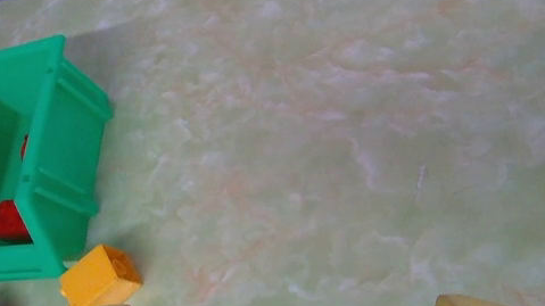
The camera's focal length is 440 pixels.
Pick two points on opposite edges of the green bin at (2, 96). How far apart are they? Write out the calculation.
Physical size ≈ 18.3 cm
Edges: (10, 48), (10, 279)
Apparent size = 279 - 48 = 231 px
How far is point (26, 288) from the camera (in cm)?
35.2
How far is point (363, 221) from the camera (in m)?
0.297
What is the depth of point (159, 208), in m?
0.347
